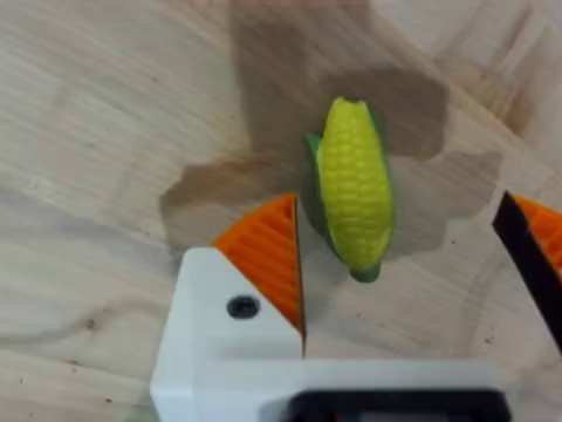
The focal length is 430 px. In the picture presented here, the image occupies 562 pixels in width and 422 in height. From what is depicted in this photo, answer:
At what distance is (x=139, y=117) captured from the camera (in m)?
0.158

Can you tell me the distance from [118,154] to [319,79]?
8.2 centimetres

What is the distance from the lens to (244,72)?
14.8 cm

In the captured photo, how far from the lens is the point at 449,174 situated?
178 mm

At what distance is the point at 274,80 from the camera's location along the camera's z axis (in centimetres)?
15.1

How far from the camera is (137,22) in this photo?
0.451 feet

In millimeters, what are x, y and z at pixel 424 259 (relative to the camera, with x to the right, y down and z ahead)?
(71, 24, 208)

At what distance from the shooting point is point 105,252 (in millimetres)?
190

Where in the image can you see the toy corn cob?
(353,186)

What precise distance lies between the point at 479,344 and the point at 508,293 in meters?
0.044

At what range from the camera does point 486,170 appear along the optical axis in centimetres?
17.9

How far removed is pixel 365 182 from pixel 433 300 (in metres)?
0.100

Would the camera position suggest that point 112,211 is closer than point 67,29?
No

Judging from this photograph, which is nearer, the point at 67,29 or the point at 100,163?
the point at 67,29

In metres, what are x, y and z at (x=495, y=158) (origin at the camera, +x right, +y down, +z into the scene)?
(0.090, -0.022, 0.176)

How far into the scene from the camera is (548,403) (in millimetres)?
308

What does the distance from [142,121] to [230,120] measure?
3.2cm

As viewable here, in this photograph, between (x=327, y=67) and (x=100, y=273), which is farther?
(x=100, y=273)
